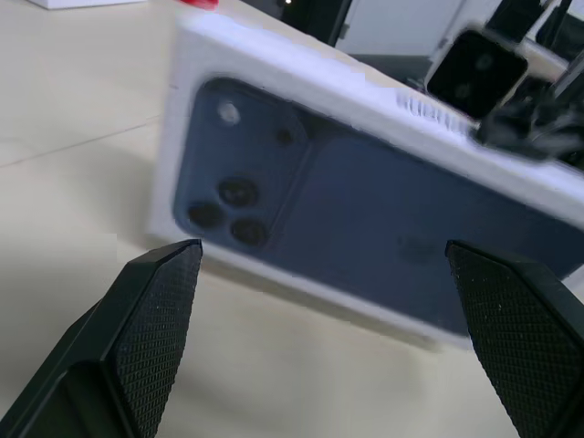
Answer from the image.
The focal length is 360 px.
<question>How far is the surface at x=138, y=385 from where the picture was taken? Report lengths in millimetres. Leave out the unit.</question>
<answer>63</answer>
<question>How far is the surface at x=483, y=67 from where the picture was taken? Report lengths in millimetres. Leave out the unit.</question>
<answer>195</answer>
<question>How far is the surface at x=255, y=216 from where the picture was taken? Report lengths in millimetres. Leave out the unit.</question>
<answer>164</answer>
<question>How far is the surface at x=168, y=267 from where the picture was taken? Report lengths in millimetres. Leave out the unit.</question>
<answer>78</answer>
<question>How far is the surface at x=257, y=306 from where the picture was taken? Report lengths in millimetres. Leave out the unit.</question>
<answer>187</answer>
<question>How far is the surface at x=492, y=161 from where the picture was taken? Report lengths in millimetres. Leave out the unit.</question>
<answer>133</answer>
